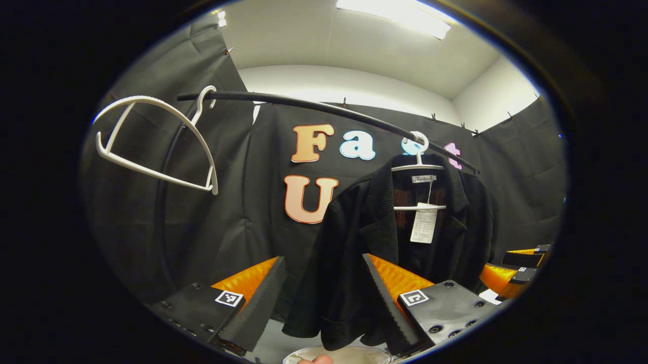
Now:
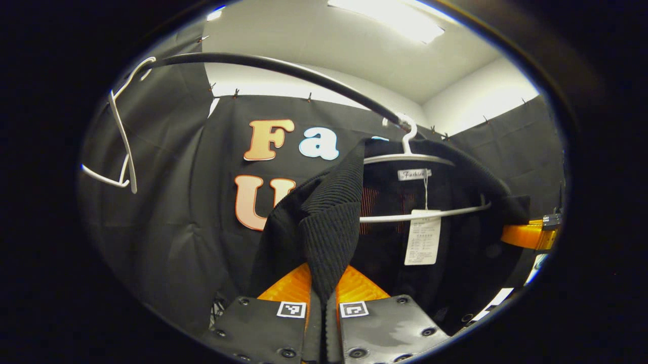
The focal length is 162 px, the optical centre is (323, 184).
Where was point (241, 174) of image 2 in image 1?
[289, 174]
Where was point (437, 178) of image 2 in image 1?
[439, 182]
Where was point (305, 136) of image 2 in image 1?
[344, 139]
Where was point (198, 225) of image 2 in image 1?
[250, 220]
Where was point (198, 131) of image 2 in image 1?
[246, 137]
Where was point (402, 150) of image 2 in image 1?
[415, 162]
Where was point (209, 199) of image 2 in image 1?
[260, 197]
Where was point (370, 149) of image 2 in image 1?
[393, 161]
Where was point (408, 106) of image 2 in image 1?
[439, 102]
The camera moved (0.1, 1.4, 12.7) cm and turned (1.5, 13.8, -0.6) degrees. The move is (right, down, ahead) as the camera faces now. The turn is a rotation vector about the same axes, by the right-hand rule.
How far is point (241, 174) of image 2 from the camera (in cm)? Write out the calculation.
In image 1: (289, 174)
Lens distortion: too large to triangulate
Depth by eye ≈ 80.3 cm
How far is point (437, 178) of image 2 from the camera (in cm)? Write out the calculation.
In image 1: (439, 182)
Lens distortion: too large to triangulate
Depth by eye ≈ 19.8 cm
